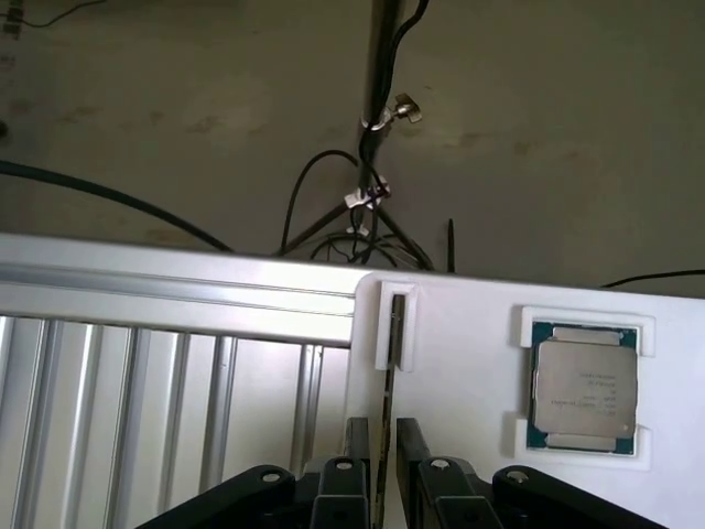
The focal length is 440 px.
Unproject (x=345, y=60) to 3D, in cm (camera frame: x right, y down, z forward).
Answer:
(-1.7, -55.0, 113.2)

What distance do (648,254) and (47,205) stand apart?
1508 mm

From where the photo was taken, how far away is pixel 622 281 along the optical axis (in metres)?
1.070

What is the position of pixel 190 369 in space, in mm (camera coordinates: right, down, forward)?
(-74, 46, 198)

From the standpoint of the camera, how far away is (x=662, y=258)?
42.58 inches

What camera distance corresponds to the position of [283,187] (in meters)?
1.084

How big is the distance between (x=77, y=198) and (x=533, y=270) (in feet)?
3.756

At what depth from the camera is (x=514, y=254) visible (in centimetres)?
106.8

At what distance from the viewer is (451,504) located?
8.8 centimetres

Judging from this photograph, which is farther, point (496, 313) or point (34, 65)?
point (34, 65)

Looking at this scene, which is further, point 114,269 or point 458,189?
point 458,189

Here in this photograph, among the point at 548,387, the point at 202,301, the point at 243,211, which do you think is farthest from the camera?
the point at 243,211

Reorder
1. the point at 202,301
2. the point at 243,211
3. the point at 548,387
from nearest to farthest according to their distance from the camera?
the point at 548,387, the point at 202,301, the point at 243,211

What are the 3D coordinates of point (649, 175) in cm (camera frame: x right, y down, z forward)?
(77.0, -24.2, 110.9)

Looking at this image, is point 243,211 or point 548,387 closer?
point 548,387

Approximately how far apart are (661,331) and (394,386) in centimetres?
12.4

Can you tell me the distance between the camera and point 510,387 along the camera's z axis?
0.628 ft

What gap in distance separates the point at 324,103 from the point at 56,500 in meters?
1.069

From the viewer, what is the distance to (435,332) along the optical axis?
0.636ft

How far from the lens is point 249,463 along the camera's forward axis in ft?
0.640

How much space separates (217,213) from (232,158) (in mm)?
147

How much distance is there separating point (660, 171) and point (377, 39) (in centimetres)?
116.9

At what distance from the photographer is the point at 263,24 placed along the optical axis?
114.0 centimetres
